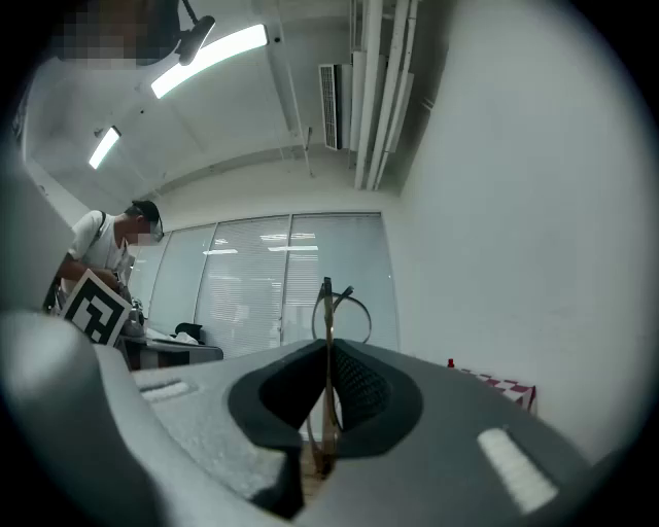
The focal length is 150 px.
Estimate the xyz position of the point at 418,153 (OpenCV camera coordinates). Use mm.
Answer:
(867, -1093, 1232)

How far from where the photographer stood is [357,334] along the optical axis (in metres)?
1.324

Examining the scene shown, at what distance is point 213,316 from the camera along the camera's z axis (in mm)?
1430

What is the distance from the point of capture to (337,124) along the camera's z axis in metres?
1.228

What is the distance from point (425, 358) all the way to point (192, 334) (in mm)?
2303

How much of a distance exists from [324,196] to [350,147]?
0.650 m

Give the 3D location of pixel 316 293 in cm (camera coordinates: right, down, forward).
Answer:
(-13.6, 28.4, 147.5)

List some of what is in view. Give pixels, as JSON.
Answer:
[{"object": "glasses", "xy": [332, 306]}]

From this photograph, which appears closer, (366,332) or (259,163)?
(366,332)

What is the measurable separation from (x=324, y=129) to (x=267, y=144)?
3.104 feet

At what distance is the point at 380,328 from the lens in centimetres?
132.4

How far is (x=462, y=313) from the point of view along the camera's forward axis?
0.821m

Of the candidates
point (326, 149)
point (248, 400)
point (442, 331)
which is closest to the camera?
point (248, 400)

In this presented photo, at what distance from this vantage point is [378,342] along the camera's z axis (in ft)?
4.212

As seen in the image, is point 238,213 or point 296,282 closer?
point 296,282

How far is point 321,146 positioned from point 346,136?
84.4 cm

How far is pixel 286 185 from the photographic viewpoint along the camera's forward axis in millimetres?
1974

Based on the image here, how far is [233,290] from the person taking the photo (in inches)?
59.86
